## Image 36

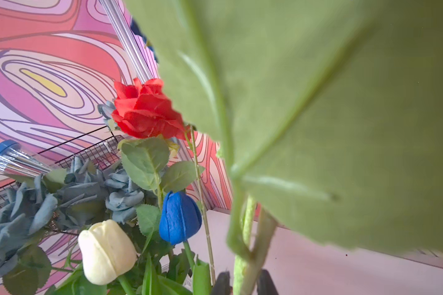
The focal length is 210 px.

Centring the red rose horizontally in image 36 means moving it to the right.
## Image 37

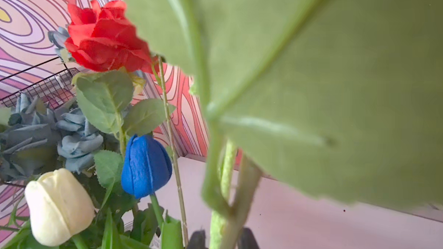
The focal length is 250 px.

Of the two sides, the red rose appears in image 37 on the left.
